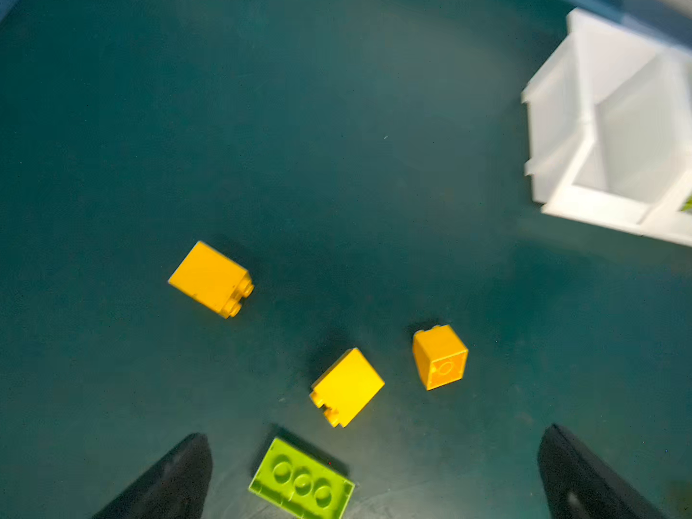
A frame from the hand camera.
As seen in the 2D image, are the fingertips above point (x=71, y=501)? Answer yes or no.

yes

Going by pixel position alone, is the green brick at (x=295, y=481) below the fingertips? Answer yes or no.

yes

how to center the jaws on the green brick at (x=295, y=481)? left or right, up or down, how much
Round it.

5cm left and 14cm down

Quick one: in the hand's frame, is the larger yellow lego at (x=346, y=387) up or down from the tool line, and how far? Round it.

9cm down

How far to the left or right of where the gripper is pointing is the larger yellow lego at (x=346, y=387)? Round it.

2cm left

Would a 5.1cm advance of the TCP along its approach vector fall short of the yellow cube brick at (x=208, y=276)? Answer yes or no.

yes

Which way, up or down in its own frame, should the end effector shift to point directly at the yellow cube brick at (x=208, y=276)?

down

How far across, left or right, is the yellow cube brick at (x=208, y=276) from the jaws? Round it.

11cm left

